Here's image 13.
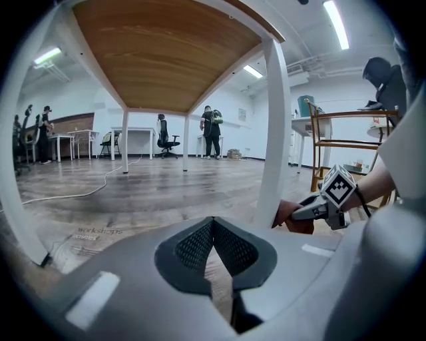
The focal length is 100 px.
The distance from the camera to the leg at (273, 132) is 0.8 ft.
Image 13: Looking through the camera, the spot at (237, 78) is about 9.7 ft away.
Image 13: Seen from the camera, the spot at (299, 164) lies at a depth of 5.0 ft.
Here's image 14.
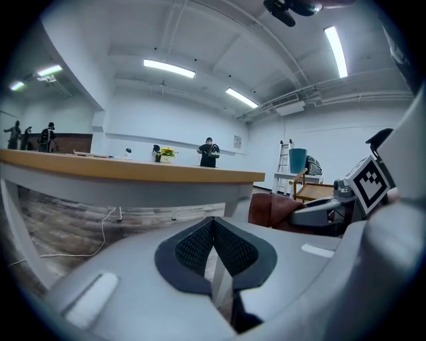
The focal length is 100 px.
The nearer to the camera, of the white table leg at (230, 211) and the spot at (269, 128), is the white table leg at (230, 211).
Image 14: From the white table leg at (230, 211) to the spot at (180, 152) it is 10.8 ft.
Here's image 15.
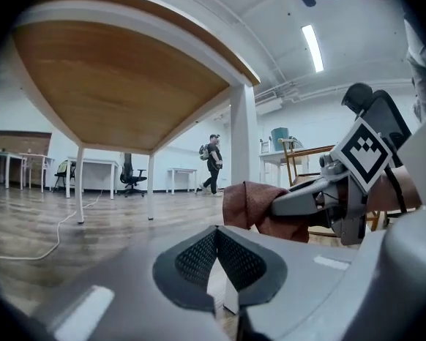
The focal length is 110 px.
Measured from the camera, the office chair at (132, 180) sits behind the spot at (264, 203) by 6.7 ft.
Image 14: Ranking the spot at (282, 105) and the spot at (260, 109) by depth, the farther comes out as the spot at (260, 109).
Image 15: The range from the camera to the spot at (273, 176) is 10.8 ft.
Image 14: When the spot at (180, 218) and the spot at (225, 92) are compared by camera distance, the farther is the spot at (225, 92).
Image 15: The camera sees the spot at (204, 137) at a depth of 13.7 ft.
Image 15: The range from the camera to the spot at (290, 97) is 8.1 ft.
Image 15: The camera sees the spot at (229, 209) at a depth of 0.6 ft.
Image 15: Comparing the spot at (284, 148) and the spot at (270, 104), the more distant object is the spot at (270, 104).
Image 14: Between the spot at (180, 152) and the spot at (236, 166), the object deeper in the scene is the spot at (236, 166).
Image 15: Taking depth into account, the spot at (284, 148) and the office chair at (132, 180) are 9.2 ft apart.
